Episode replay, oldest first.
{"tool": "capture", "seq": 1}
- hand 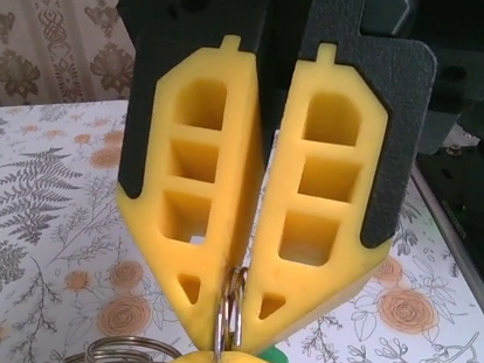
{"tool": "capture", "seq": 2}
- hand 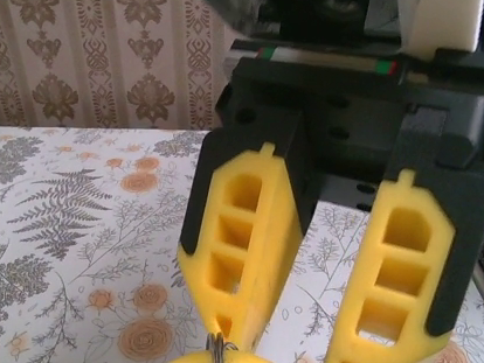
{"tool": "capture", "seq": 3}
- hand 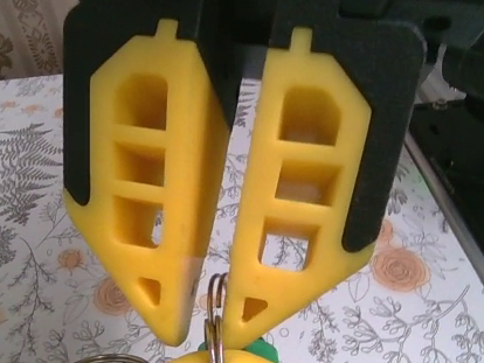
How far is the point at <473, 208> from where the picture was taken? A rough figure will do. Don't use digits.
Thirty-six centimetres
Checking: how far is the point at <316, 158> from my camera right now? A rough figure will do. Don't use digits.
Eight centimetres
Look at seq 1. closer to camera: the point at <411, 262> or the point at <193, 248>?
The point at <193, 248>
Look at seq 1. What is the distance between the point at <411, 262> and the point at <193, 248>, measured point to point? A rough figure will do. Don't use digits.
Thirty-one centimetres
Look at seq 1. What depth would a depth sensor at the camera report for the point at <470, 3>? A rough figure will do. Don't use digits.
Twelve centimetres
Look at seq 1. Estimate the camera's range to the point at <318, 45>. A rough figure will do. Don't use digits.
Nine centimetres
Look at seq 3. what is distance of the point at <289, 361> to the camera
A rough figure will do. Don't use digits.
Twenty-eight centimetres
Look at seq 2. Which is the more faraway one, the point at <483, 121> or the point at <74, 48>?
The point at <74, 48>
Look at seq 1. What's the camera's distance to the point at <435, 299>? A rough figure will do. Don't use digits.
Thirty-three centimetres
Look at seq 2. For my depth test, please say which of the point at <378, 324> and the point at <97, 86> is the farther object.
The point at <97, 86>
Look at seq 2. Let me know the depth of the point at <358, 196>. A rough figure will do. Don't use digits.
Seventeen centimetres
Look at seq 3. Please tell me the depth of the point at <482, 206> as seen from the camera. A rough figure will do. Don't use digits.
Thirty-six centimetres
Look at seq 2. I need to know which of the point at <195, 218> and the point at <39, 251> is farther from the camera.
The point at <39, 251>
